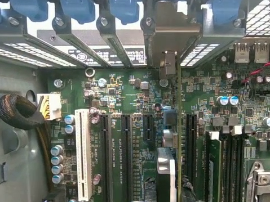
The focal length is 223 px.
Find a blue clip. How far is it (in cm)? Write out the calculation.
Location: (123, 2)
Edge pixels: (110, 4), (137, 2)
Size in the image = √((137 - 110)² + (4 - 2)²) = 27 px
Real size ≈ 1.1 cm
Distance from the camera = focal length · real size / size in the image = 223 · 1.1 / 27 = 9.1 cm
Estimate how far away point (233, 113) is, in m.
0.215
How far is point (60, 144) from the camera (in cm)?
21.3
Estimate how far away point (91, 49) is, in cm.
13.7
